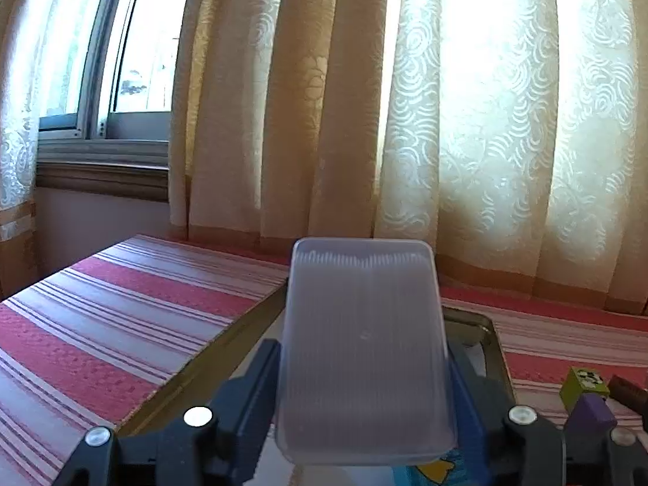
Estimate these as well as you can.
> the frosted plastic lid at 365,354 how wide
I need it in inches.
2.0 in
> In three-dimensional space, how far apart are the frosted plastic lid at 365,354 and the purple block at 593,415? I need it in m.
0.214 m
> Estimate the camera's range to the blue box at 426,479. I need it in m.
0.148 m
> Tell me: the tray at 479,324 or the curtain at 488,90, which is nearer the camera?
the tray
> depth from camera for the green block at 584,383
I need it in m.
0.251 m
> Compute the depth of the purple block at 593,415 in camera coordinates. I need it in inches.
7.9 in
